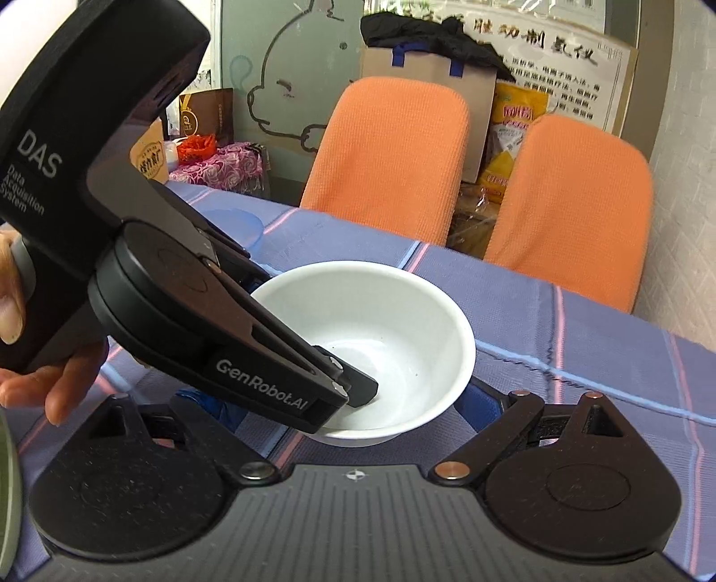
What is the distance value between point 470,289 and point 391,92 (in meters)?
0.586

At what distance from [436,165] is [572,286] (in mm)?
411

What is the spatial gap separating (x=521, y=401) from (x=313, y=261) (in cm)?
25.3

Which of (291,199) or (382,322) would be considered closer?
(382,322)

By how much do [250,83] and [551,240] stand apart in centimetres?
144.4

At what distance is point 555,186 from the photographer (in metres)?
0.599

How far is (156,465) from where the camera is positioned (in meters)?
0.050

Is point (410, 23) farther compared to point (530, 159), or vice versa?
point (410, 23)

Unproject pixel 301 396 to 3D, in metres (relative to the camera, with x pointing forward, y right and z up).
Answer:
(0.096, -0.016, -0.031)

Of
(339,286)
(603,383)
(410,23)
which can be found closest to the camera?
(339,286)

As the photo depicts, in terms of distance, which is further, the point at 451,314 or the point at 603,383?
the point at 603,383

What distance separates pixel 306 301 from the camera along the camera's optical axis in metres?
0.165

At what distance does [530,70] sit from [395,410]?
1155 mm

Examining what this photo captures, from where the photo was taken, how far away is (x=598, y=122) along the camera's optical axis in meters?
0.791

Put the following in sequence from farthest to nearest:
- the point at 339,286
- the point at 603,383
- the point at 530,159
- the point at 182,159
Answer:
the point at 182,159 > the point at 530,159 > the point at 603,383 > the point at 339,286

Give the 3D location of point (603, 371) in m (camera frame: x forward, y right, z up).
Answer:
(0.218, 0.206, -0.066)

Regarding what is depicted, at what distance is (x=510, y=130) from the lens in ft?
2.841

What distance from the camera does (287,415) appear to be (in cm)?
9.6

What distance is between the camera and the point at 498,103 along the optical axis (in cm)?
85.6

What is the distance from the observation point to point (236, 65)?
4.182 ft

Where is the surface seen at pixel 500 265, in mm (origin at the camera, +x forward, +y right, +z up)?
(687, 317, 59)

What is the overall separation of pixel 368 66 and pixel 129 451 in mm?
1115

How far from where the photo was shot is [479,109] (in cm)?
81.2
